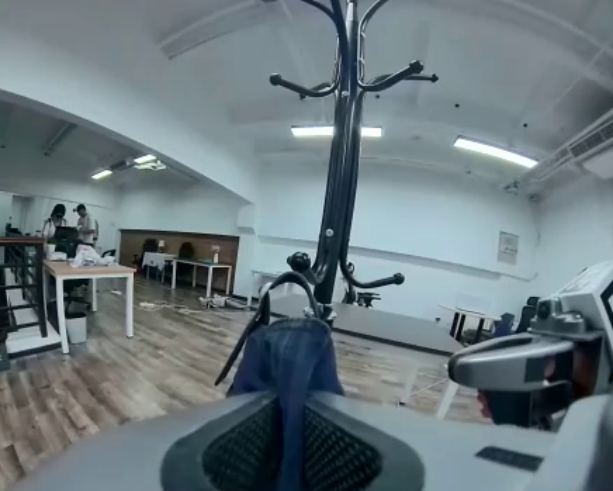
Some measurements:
- What's the range from the camera to the spot at pixel (110, 187)? (Unit: feet)
= 14
- Distance of the spot at pixel (182, 168) from the lens? (Unit: feet)
= 8
- Find which of the spot at pixel (353, 120) and the spot at pixel (218, 284) lies farther from the camera.
= spot at pixel (218, 284)
